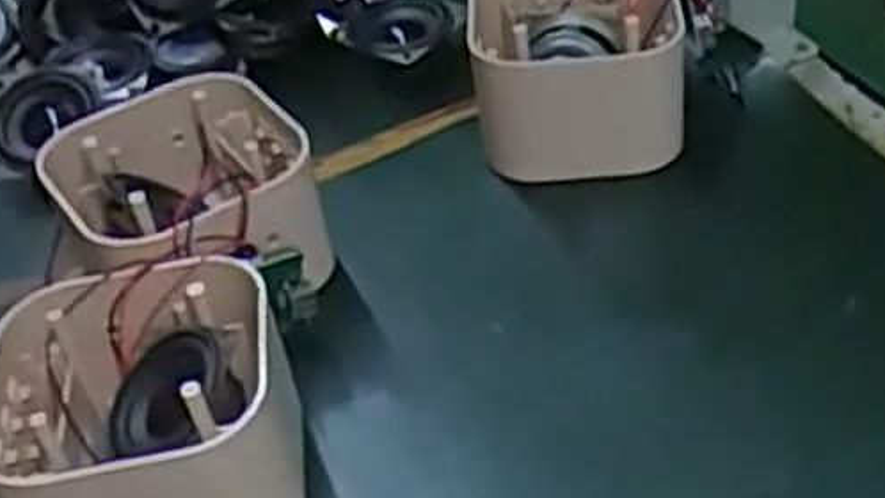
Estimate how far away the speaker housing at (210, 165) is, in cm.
49.8
